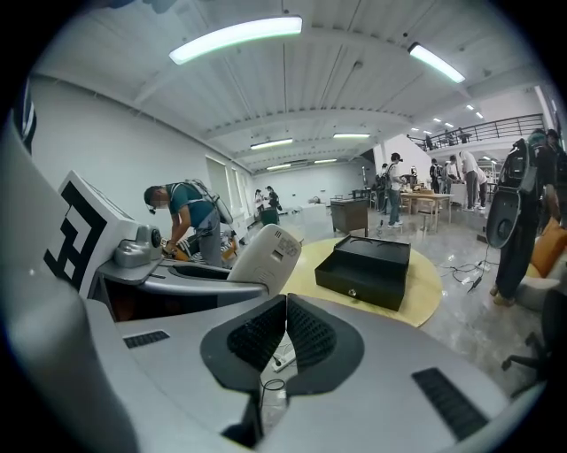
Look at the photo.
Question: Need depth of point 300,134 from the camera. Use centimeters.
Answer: Close to 365 centimeters.

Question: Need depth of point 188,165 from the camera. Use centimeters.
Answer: Close to 242 centimeters.

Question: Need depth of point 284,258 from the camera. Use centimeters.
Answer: Close to 14 centimeters.

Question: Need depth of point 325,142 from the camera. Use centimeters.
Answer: Close to 420 centimeters.

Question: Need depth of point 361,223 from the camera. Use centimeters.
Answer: Close to 257 centimeters.

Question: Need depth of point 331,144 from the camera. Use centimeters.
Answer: Close to 450 centimeters.

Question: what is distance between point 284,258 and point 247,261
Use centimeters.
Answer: Estimated: 4 centimeters.

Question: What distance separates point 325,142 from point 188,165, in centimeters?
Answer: Straight line: 432 centimeters.

